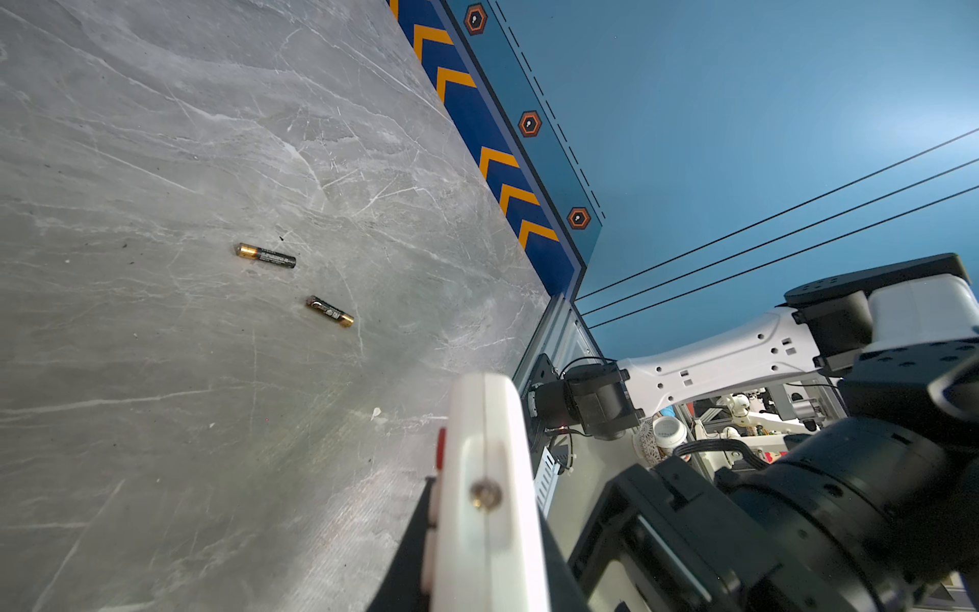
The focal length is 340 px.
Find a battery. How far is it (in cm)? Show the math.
Location: (314, 302)
Edge pixels: (307, 298), (352, 324)
Size in the image = √((352 − 307)² + (324 − 298)²) = 52 px
Physical size ≈ 4.5 cm
Distance from the camera = focal length × physical size ÷ size in the image = 340 × 4.5 ÷ 52 = 29.4 cm
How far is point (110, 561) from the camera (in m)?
0.180
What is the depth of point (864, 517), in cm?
13.5
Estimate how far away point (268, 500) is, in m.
0.240
